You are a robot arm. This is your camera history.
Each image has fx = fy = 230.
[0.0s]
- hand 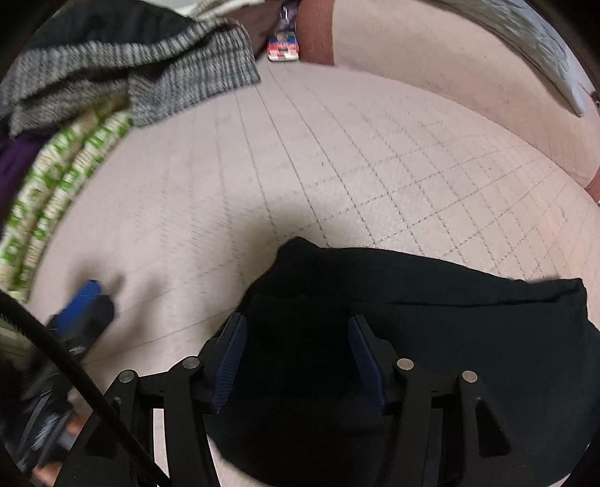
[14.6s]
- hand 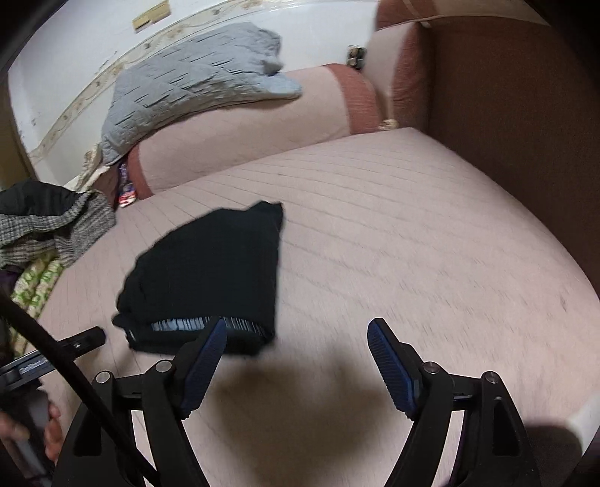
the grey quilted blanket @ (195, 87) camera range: 17.2 inches.
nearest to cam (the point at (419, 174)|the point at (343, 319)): The point at (343, 319).
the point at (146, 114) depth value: 18.4 inches.
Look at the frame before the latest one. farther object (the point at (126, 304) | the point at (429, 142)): The point at (429, 142).
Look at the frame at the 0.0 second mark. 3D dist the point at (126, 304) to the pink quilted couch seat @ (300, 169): 8.1 inches.
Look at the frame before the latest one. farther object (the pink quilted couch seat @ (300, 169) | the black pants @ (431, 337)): The pink quilted couch seat.
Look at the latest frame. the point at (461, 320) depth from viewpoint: 6.1 inches.
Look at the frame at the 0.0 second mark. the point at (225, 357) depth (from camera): 3.2 inches.
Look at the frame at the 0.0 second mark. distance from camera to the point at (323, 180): 7.6 inches.
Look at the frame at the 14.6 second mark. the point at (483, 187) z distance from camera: 11.2 inches.
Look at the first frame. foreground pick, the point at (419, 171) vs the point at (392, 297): The point at (392, 297).
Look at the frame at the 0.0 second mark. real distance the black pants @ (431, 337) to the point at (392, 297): 1.6 inches.
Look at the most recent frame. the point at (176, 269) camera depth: 8.6 inches.
